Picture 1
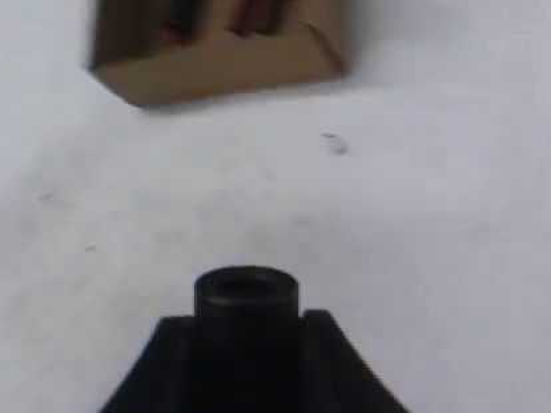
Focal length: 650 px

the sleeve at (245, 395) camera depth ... 10.2 cm
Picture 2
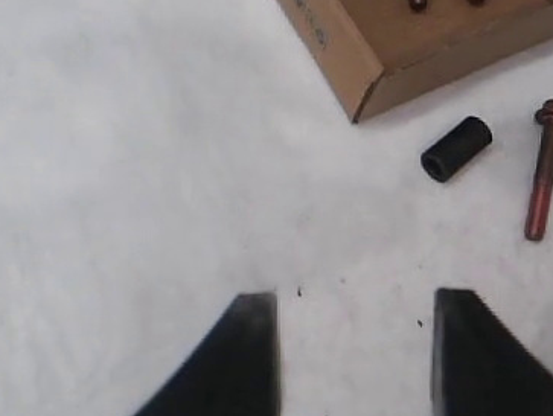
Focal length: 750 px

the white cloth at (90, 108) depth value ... 34.4 cm
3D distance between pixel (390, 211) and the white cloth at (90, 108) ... 14.3 cm
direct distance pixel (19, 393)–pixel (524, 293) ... 21.6 cm
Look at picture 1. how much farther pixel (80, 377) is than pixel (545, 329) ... 12.7 cm
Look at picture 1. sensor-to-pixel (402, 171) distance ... 35.5 cm
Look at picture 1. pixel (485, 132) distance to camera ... 33.9 cm
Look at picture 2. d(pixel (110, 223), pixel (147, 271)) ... 2.6 cm
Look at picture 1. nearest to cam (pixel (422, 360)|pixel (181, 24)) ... pixel (422, 360)
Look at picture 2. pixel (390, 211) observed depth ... 34.7 cm
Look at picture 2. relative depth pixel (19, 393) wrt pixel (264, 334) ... 20.3 cm
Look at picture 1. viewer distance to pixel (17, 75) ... 54.2 cm
